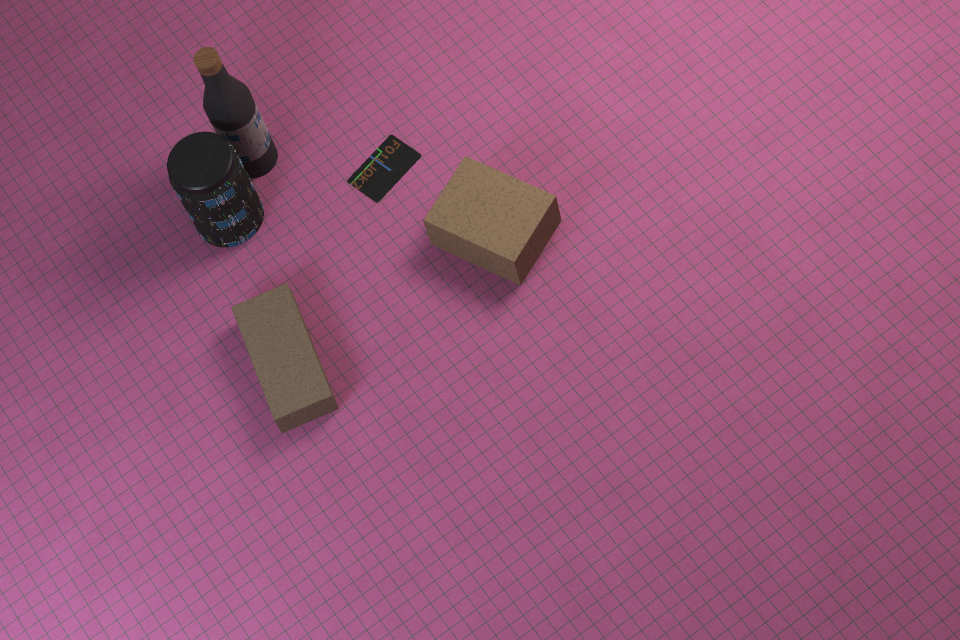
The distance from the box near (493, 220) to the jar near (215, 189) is 1 ft.
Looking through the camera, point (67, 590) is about 7 ft away.
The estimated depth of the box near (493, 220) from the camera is 8 ft.
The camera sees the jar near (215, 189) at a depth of 7 ft.
